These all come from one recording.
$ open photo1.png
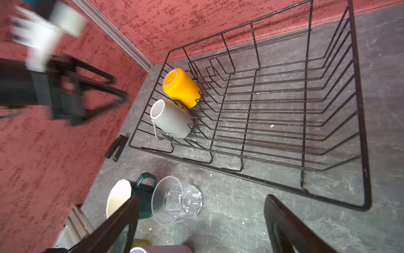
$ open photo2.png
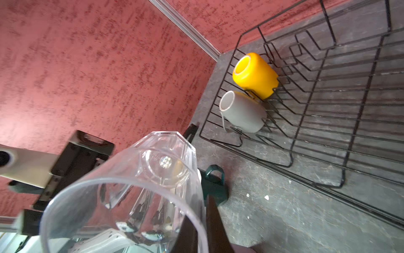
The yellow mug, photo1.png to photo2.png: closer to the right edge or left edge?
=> right edge
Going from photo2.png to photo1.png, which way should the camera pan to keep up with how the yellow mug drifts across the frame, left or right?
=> left
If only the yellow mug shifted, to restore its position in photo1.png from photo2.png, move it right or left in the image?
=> left
